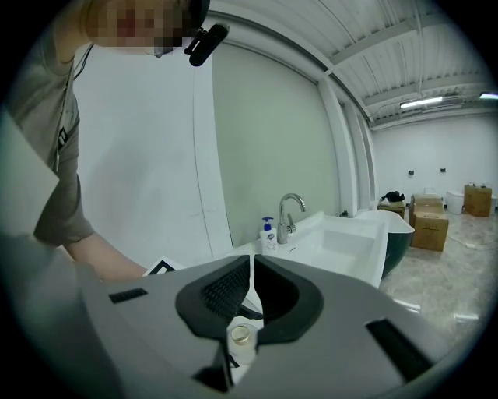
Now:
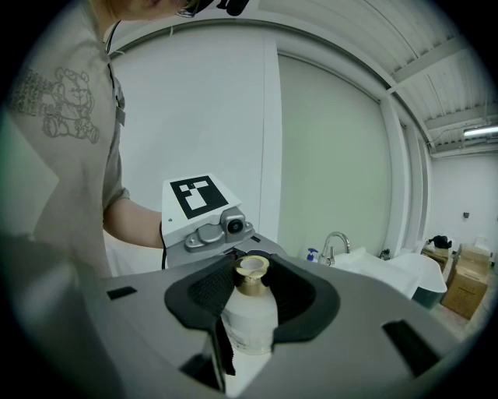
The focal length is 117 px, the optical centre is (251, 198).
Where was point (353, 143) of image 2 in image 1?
[292, 118]
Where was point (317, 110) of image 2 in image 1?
[252, 89]
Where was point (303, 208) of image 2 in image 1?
[251, 183]
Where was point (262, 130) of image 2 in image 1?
[192, 106]
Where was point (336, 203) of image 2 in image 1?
[284, 174]
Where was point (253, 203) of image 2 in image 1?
[190, 181]
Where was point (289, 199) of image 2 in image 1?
[234, 176]
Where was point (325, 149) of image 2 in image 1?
[264, 124]
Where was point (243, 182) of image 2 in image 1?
[176, 160]
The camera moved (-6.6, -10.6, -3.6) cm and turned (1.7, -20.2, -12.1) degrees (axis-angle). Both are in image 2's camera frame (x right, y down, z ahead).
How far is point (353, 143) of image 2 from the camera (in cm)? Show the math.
In image 1: (292, 118)
Lens distortion: too large to triangulate
Estimated depth ≈ 76.7 cm
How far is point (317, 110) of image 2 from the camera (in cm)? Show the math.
In image 1: (252, 89)
Lens distortion: too large to triangulate
Estimated depth ≈ 70.5 cm
